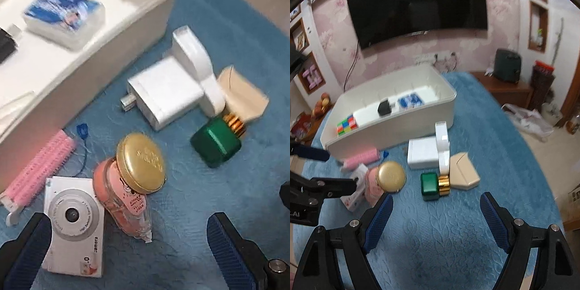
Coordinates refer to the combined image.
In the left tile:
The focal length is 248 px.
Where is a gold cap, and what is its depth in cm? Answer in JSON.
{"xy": [140, 164], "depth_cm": 19.9}
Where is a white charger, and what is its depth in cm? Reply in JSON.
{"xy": [167, 94], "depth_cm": 22.0}
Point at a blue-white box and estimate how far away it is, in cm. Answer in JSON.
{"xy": [65, 17], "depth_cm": 23.8}
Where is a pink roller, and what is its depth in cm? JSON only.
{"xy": [42, 170], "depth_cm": 21.5}
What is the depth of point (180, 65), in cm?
22.6
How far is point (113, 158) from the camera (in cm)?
20.8
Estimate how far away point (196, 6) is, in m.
0.283
